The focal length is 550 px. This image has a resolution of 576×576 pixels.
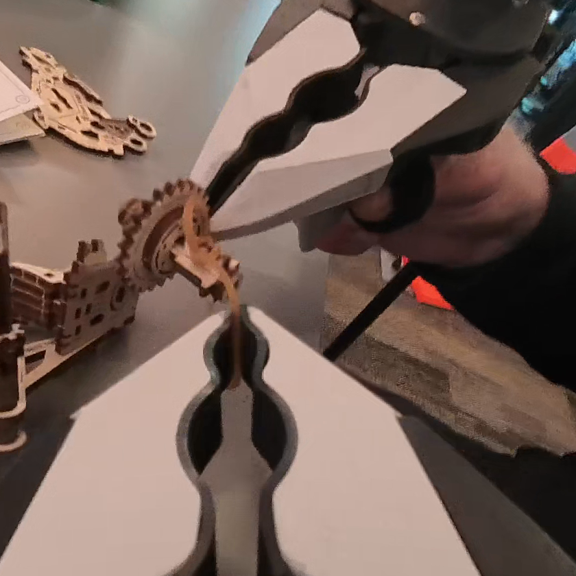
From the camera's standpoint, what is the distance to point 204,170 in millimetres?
173

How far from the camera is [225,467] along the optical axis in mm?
214

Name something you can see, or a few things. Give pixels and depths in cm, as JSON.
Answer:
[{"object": "gear assembly", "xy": [169, 236], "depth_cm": 15.0}]

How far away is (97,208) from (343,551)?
0.25 m

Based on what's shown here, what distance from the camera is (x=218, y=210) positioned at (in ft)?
0.54

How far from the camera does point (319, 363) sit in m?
0.11

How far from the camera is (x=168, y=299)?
26.3 centimetres

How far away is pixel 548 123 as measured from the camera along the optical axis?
0.75 metres

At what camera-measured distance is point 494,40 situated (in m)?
0.21

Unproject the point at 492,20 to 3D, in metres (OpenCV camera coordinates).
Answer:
(0.068, -0.089, 0.217)

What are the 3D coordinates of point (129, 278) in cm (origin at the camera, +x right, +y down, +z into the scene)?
(-4.5, -0.1, 14.8)

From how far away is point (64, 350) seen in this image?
0.618 feet
